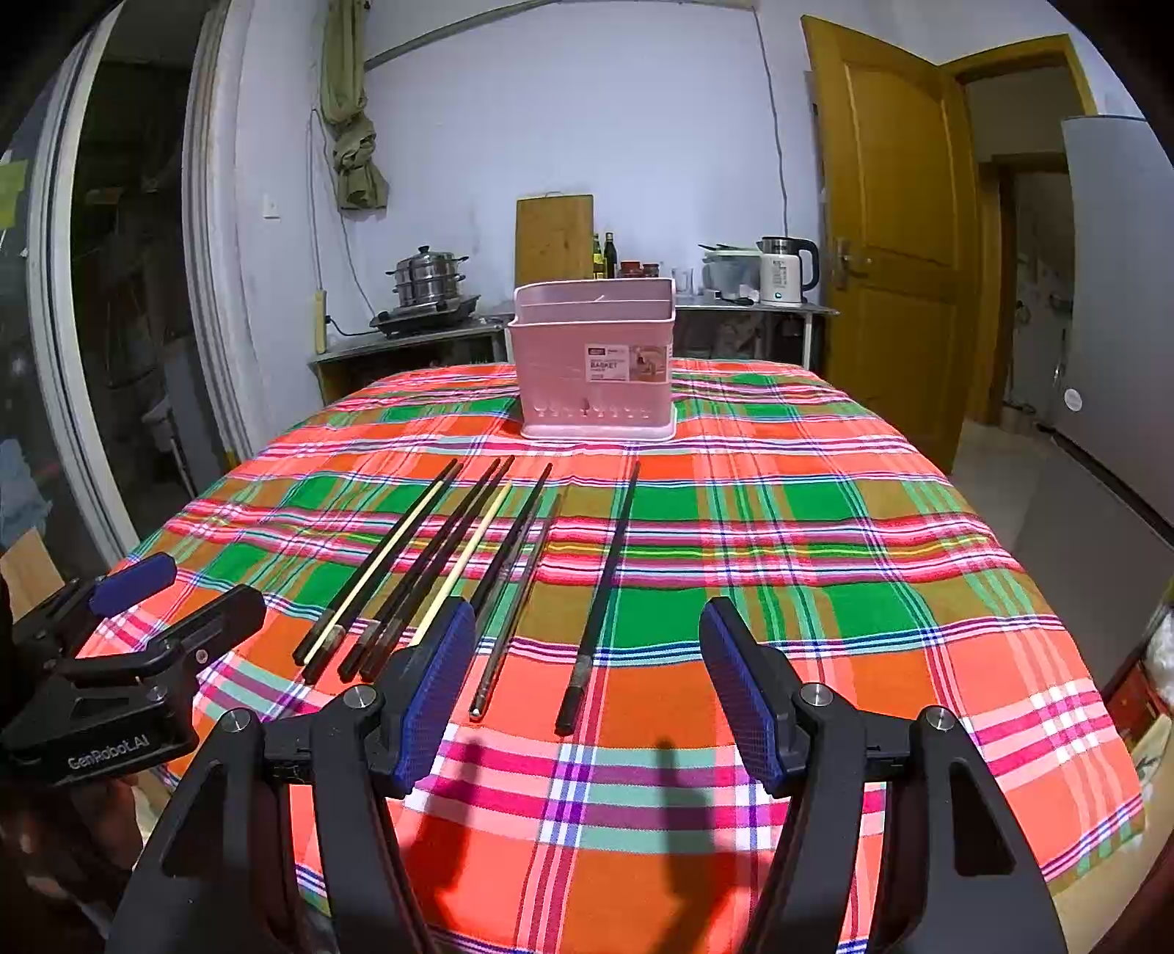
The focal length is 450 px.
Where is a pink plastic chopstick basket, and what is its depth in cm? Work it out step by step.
Location: (593, 346)
Edge pixels: (515, 360), (670, 359)
Span in pixels = √((670 − 515)² + (360 − 359)²) = 155 px
True span ≈ 13.7 cm
Distance = focal length × true span / span in pixels = 450 × 13.7 / 155 = 39.8 cm
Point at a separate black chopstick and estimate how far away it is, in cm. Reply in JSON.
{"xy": [499, 650], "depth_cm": 19.6}
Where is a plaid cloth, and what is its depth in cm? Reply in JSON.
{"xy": [633, 836], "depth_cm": 11.7}
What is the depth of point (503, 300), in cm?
173.7
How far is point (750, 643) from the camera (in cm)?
9.0
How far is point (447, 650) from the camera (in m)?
0.093
